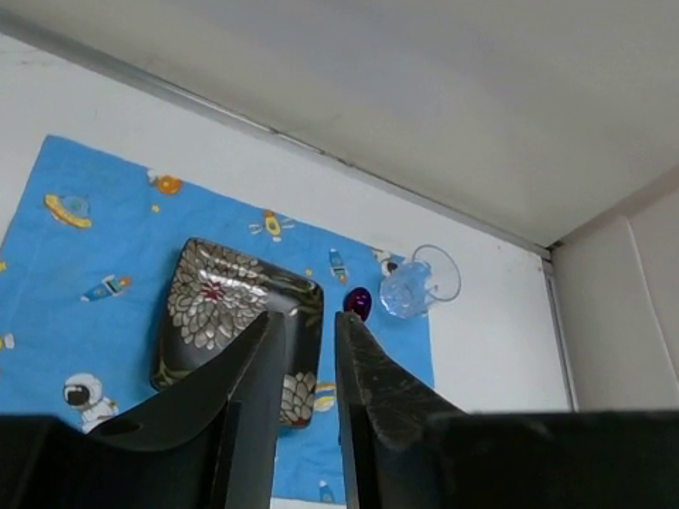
From the viewpoint of this photo, point (208,62) is 73.7 centimeters away.
From the viewpoint of this photo, point (51,427) is 3.6 centimeters away.
From the viewpoint of this photo, point (270,36) is 70.1 centimeters away.
From the viewpoint of this photo, point (576,269) is 105.7 centimeters away.
From the viewpoint of this photo, point (328,157) is 86.8 centimeters away.
From the viewpoint of this photo, point (176,282) is 61.3 centimeters away.
Relative to the camera, point (658,243) sits at a depth of 93.1 centimeters.
The estimated distance from point (328,157) to point (176,282) is 35.4 centimeters.
